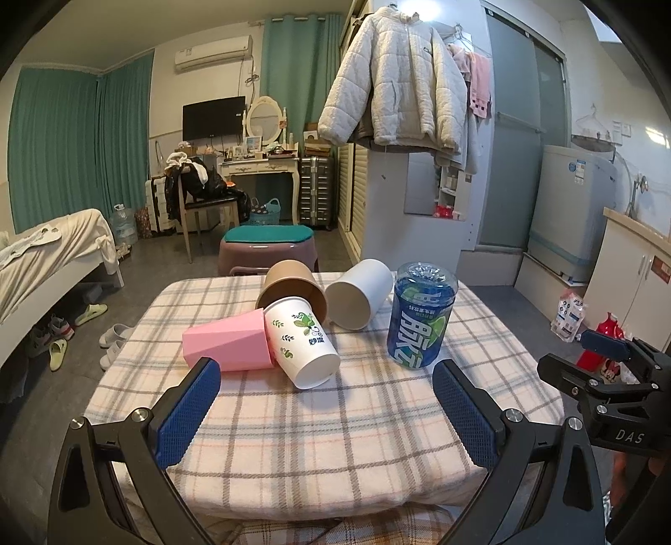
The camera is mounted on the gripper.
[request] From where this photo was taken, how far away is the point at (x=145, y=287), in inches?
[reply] Seen from the camera, the point at (x=145, y=287) lies at a depth of 56.9 inches.
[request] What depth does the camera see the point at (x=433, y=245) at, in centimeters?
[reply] Measured from the camera, the point at (x=433, y=245) is 136.6 centimeters away.
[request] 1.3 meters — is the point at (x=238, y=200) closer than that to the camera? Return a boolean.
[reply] False
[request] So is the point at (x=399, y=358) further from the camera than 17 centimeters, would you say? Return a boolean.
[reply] True
